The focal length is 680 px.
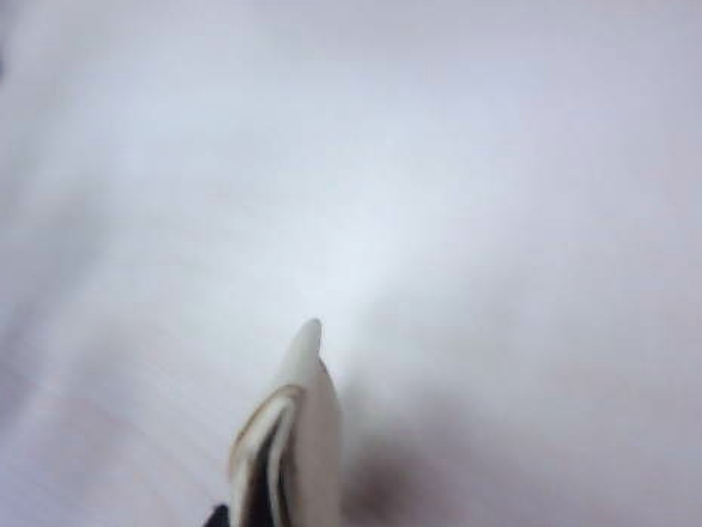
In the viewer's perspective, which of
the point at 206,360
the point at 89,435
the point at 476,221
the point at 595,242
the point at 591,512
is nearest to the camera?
the point at 591,512

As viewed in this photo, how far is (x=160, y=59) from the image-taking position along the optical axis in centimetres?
33.3

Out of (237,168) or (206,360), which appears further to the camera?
(237,168)

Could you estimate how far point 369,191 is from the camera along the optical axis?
0.205 metres

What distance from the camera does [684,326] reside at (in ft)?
0.448

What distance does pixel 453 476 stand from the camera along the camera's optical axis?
15.2cm

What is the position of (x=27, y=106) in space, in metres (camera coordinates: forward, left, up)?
(0.425, 0.205, 0.100)

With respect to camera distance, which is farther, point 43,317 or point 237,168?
point 43,317

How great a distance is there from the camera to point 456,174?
18.7 cm

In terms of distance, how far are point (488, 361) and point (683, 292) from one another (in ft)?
0.138

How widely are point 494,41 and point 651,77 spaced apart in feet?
0.164

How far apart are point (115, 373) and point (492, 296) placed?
0.149 m

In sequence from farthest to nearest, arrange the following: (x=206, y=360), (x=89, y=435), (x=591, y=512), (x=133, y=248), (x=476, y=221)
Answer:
(x=133, y=248), (x=89, y=435), (x=206, y=360), (x=476, y=221), (x=591, y=512)

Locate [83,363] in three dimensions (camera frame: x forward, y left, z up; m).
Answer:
(0.263, 0.104, -0.039)

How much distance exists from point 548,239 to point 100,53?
0.314 meters

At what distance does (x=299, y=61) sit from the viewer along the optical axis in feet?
0.842

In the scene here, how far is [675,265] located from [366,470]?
3.23 inches

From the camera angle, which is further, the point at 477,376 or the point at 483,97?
the point at 483,97

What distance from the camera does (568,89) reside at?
17.7 centimetres

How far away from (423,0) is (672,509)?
0.167 meters

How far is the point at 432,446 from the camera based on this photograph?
158mm

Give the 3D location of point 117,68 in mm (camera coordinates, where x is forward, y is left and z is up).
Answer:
(362, 126, 105)

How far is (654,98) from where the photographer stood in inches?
6.33
